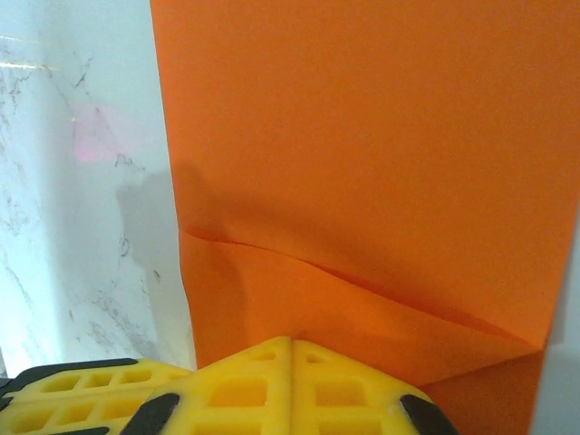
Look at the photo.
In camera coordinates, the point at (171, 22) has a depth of 98 mm.
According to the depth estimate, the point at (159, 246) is 132 mm from the camera.
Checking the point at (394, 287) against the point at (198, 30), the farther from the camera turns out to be the point at (198, 30).
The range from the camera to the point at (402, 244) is 67 mm.
